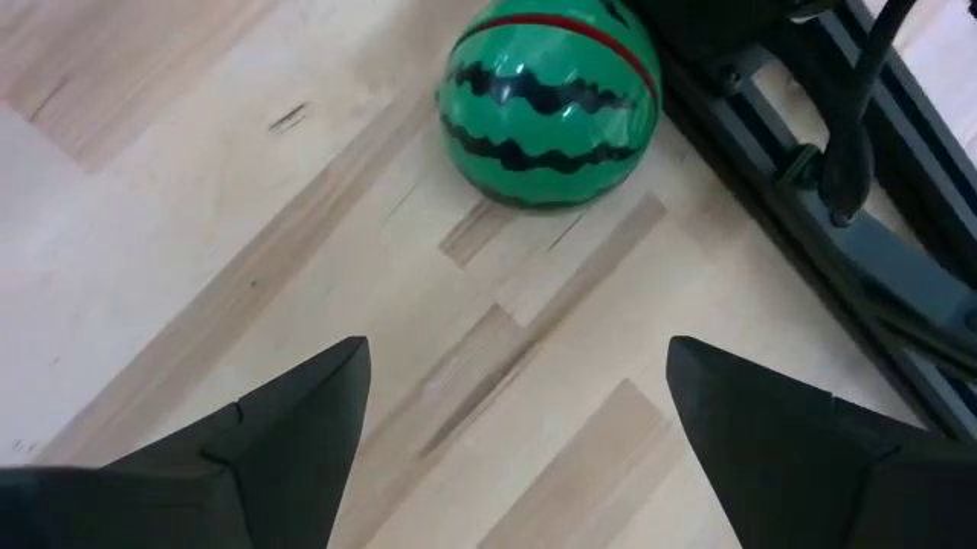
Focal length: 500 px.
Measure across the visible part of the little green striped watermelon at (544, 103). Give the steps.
Actual size ≈ 5.9 cm
Opposite edges: (438, 103), (661, 103)
Apparent size = 661 - 438 = 223 px
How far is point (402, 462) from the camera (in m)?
0.17
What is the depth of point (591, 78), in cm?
11.7
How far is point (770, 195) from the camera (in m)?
0.18
